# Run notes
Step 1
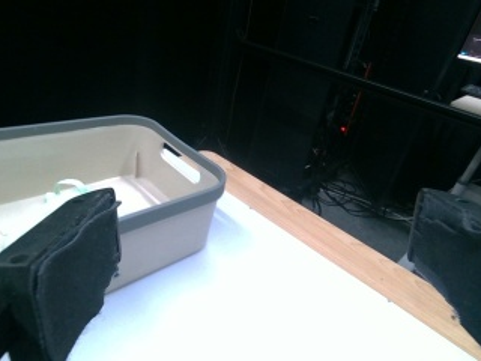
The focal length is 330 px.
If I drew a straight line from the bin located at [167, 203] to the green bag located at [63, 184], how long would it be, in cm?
14.8 cm
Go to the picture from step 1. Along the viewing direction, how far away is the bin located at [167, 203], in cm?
27.9 cm
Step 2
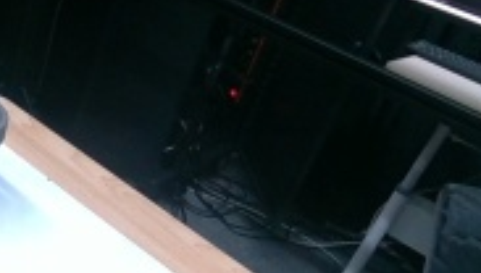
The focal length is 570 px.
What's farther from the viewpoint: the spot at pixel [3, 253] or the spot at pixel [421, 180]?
the spot at pixel [421, 180]
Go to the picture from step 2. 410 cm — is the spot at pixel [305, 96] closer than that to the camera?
yes
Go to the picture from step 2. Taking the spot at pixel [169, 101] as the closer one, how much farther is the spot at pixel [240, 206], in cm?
37.0 cm
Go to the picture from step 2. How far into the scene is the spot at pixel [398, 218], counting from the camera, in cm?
172.3 cm
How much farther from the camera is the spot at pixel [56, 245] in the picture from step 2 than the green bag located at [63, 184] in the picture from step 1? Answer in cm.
6.9 cm
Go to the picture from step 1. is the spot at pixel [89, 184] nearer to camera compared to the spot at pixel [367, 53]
yes
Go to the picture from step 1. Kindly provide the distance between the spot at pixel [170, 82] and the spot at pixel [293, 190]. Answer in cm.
81.5 cm
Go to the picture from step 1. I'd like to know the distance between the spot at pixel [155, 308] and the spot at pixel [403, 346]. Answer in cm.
23.3 cm
